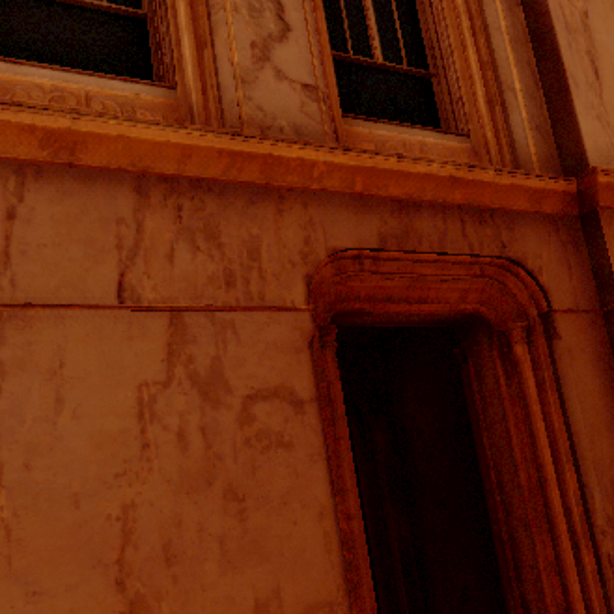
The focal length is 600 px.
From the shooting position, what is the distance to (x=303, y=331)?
3.26 m

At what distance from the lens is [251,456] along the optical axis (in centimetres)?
288

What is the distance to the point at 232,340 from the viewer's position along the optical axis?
10.0 ft

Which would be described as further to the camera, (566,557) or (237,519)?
(566,557)

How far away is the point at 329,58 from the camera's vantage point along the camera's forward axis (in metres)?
4.23

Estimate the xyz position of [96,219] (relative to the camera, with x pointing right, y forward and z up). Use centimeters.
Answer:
(-104, 299, 40)

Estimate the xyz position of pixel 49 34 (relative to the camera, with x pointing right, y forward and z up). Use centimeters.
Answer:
(-153, 376, 156)

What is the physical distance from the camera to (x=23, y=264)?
2.76 m

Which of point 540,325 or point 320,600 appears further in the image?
point 540,325

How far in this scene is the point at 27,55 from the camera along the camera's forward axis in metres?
3.65

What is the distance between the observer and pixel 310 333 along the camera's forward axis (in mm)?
3276

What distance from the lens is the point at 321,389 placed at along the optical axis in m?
3.30

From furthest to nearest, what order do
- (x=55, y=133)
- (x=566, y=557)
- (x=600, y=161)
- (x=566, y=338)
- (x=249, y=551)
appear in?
(x=600, y=161) > (x=566, y=338) > (x=566, y=557) > (x=55, y=133) > (x=249, y=551)

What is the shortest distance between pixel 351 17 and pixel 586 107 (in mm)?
1869

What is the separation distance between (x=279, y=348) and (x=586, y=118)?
3.05m

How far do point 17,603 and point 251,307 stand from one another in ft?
5.71

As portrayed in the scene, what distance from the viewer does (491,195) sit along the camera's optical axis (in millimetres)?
4183

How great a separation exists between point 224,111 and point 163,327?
139 cm

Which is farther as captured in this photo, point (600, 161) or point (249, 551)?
point (600, 161)

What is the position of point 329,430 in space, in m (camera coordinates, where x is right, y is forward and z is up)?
(0.12, 3.22, -0.70)

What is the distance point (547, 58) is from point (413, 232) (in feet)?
6.73

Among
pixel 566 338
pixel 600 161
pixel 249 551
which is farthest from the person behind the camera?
pixel 600 161

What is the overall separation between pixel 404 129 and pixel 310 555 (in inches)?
120
